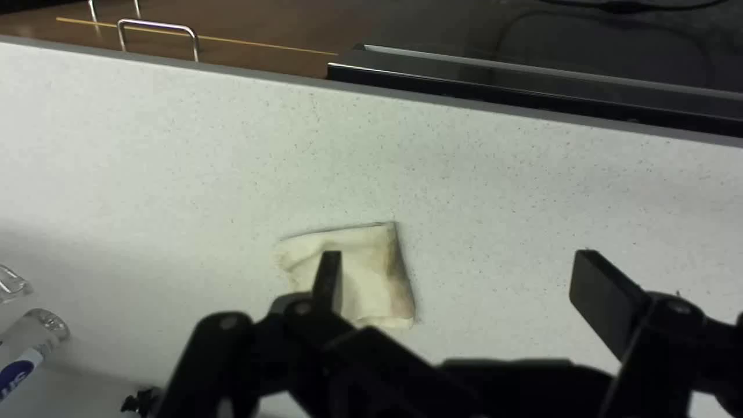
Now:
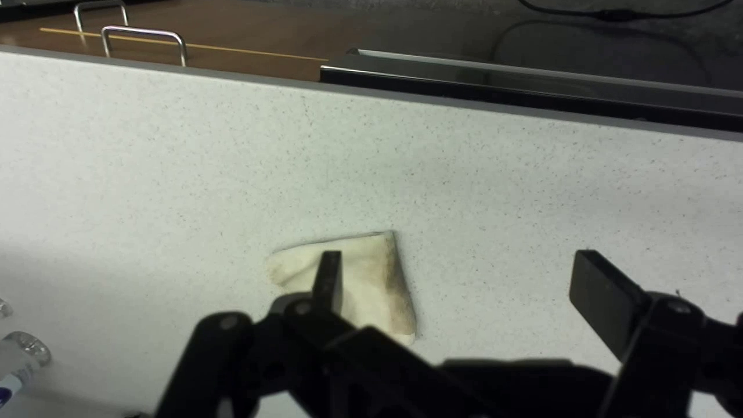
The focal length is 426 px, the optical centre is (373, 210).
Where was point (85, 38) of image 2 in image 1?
[99, 28]
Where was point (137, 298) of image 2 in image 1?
[151, 279]
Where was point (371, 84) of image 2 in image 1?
[376, 81]
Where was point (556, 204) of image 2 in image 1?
[549, 199]
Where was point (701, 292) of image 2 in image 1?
[686, 286]
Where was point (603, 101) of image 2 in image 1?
[597, 102]
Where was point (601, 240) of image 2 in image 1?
[590, 235]
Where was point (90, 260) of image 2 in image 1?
[107, 243]
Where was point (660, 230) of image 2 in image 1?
[646, 226]
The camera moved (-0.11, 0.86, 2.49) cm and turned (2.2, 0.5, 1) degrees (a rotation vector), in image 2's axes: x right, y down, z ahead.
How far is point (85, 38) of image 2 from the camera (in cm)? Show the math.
Match in image 1: (99, 28)
Lens distortion: small
With the camera's turn undone = (99, 28) rotated by (-2.2, -0.5, -1) degrees = (95, 51)
Shift in y = 51 - 38 = 13 px
Pixels from centre = 51 - 210 = -159 px
Depth = (focal length * move down - pixels from centre * move ahead) / shift = (426 * 0.86 - (-159) * 2.49) / 13 = (366.36 - (-395.91)) / 13 = 762.27 / 13 = 58.6 cm
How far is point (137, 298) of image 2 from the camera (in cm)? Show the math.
Match in image 1: (151, 279)
Lens distortion: small
With the camera's turn undone = (151, 279) rotated by (-2.2, -0.5, -1) degrees = (146, 300)
Shift in x = 146 - 137 = 9 px, too small to triangulate
Depth: about 57.7 cm
